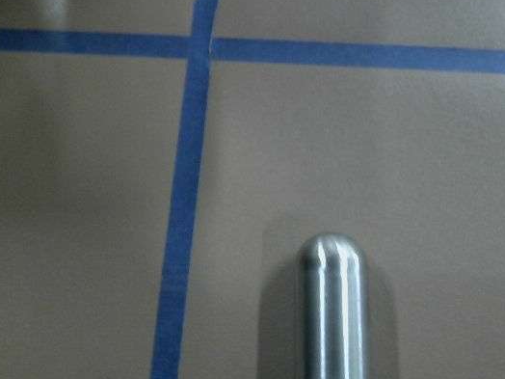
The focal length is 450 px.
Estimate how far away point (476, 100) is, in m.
0.171
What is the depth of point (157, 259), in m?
0.162
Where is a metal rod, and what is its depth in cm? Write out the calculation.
Position in the image: (333, 321)
Edge pixels: (299, 318), (367, 318)
Size in pixels = 367 − 299 = 68 px
True size ≈ 2.2 cm
Distance = focal length × true size ÷ size in pixels = 450 × 2.2 ÷ 68 = 14.6 cm
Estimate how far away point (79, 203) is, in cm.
16.7
